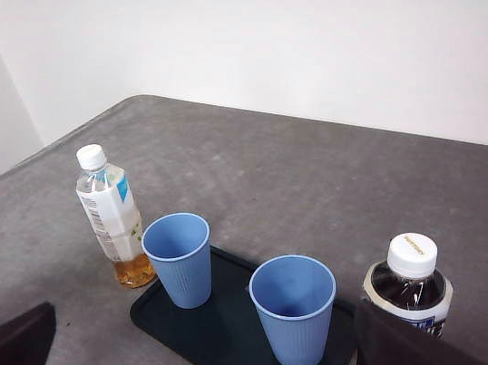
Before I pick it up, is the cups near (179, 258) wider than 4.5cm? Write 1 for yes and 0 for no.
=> 1
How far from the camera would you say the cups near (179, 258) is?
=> 46.2cm.
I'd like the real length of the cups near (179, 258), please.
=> 12.3cm.
